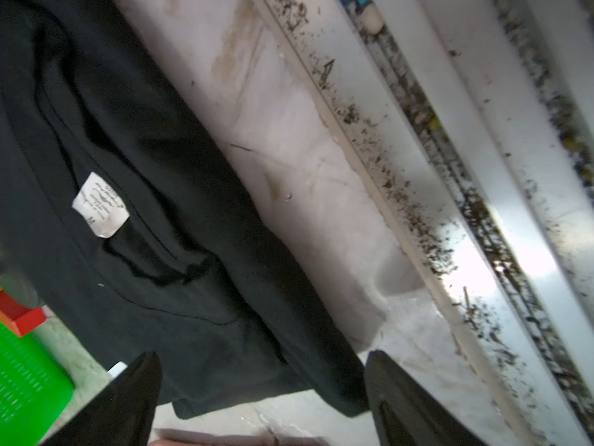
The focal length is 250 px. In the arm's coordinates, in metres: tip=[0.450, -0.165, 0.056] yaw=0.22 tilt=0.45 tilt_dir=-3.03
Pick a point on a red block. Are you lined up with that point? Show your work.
Red block: at (20, 319)
Going straight down, the gripper lands at: (282, 331)
Gap right in the image ~ -0.329 m
Gap up in the image ~ -0.135 m (measured parallel to the ground, though from here the point appears above the landing spot)
Image right, in the arm's axes = (cos(yaw), sin(yaw)) = (cos(0.22), sin(0.22)) = (0.976, 0.218)
Image up, in the arm's axes = (-sin(yaw), cos(yaw)) = (-0.218, 0.976)
Move = gap right * image right + gap up * image up = -0.329 * (0.976, 0.218) + (-0.135) * (-0.218, 0.976) = (-0.292, -0.203) m
Target = tip + move = (0.450, -0.165) + (-0.292, -0.203) = (0.158, -0.368) m
Length of the move = sqrt((-0.292)**2 + (-0.203)**2) = 0.356 m
Lined up (within 0.02 m)? 0.356 >= 0.02, so no
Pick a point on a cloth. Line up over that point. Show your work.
Cloth: at (193, 288)
Going straight down, the gripper lands at: (282, 331)
Gap right in the image ~ -0.043 m
Gap up in the image ~ 0.010 m
Image right, in the arm's axes = (cos(yaw), sin(yaw)) = (cos(0.22), sin(0.22)) = (0.976, 0.218)
Image up, in the arm's axes = (-sin(yaw), cos(yaw)) = (-0.218, 0.976)
Move = gap right * image right + gap up * image up = -0.043 * (0.976, 0.218) + 0.010 * (-0.218, 0.976) = (-0.044, 0.000) m
Target = tip + move = (0.450, -0.165) + (-0.044, 0.000) = (0.406, -0.165) m
Length of the move = sqrt((-0.044)**2 + 0.000**2) = 0.044 m
Lined up before the move (within 0.02 m)? 0.044 >= 0.02, so no
